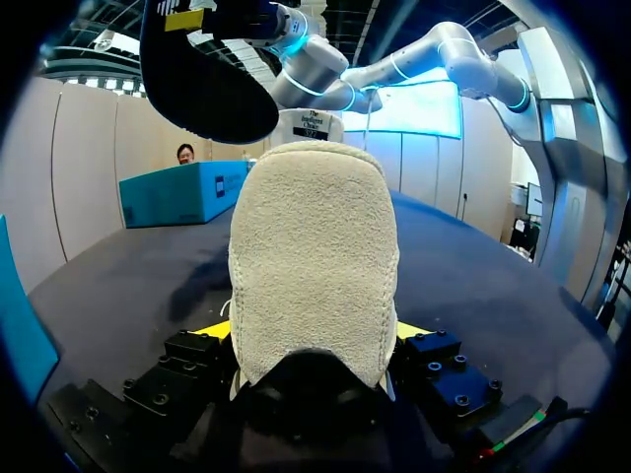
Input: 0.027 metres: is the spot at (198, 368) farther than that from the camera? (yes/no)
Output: Yes.
